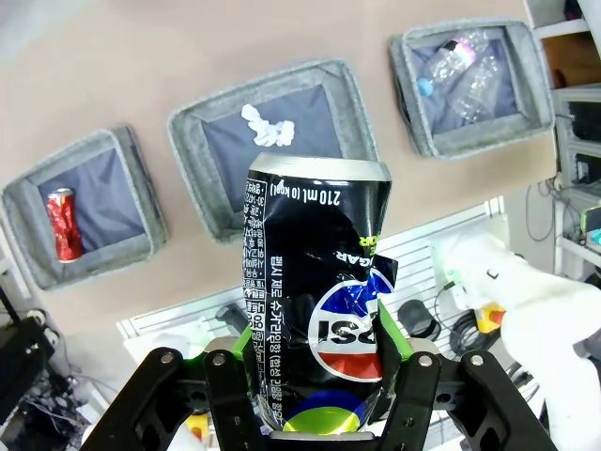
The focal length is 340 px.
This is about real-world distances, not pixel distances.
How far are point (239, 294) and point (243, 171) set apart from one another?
34.8cm

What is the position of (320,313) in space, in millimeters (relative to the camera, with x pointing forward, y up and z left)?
(109, -27, -5)

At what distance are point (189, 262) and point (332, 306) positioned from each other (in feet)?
1.771

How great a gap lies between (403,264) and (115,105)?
28.03 inches

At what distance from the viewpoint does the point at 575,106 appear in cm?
129.2

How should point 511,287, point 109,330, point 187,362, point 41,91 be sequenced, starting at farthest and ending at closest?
1. point 109,330
2. point 511,287
3. point 41,91
4. point 187,362

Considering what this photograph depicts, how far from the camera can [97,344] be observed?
160.3 cm

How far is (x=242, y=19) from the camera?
48.0cm

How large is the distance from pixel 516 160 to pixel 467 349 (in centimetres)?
58.3

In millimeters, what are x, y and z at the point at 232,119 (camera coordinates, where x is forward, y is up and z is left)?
(525, 179, 117)

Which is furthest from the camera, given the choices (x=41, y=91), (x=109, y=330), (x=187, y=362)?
(x=109, y=330)

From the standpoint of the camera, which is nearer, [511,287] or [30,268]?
[30,268]

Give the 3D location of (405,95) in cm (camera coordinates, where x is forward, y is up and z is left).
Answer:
(51.3, 22.1, -16.4)

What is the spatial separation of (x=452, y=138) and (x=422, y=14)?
0.775ft

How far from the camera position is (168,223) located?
57.3 centimetres

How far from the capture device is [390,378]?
0.366 feet

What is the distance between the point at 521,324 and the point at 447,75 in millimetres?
436

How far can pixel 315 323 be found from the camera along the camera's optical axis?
11.0 cm

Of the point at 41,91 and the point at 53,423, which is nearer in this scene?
the point at 41,91

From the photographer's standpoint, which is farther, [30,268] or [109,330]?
[109,330]

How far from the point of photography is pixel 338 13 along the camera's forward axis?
19.35 inches

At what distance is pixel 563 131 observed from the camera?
142.7cm

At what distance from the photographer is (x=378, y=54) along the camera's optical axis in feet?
1.708
